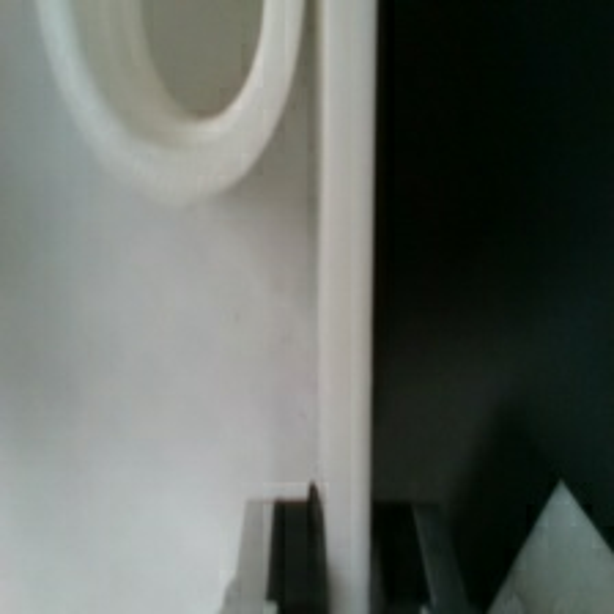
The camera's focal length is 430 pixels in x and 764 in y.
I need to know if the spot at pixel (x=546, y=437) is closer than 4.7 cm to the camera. No.
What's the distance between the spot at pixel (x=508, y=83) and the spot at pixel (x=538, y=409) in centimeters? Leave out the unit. 4.3
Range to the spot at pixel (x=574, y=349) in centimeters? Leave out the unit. 9.9
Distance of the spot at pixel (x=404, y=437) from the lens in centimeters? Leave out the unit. 9.9
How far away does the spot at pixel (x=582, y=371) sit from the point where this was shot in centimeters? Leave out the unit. 10.0
